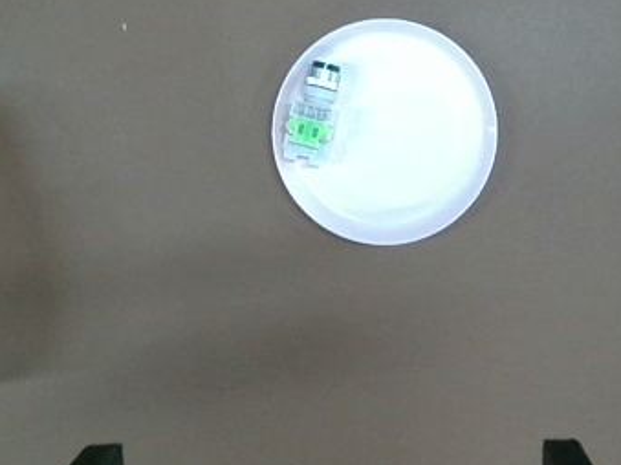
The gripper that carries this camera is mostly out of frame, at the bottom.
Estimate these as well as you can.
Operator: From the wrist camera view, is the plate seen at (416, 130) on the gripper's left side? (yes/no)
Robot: No
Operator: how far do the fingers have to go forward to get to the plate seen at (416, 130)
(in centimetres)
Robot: About 43.5 cm, forward only.
